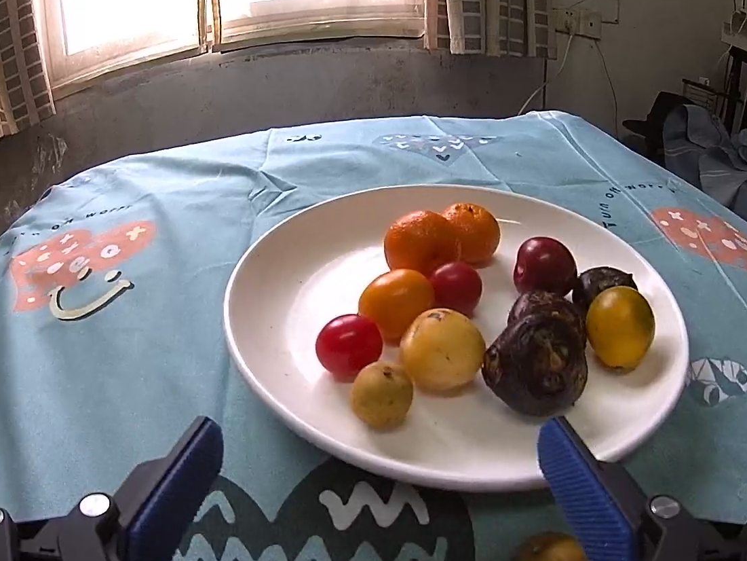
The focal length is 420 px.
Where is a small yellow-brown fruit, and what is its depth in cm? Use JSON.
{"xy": [382, 397], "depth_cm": 16.4}
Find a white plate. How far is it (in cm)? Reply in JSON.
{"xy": [289, 254], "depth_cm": 26.2}
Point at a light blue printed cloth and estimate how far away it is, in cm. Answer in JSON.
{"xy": [73, 362], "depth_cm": 20.4}
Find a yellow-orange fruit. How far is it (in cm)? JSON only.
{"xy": [619, 327], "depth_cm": 18.2}
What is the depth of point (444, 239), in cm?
23.8
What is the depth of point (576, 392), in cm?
16.6
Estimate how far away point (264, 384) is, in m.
0.162
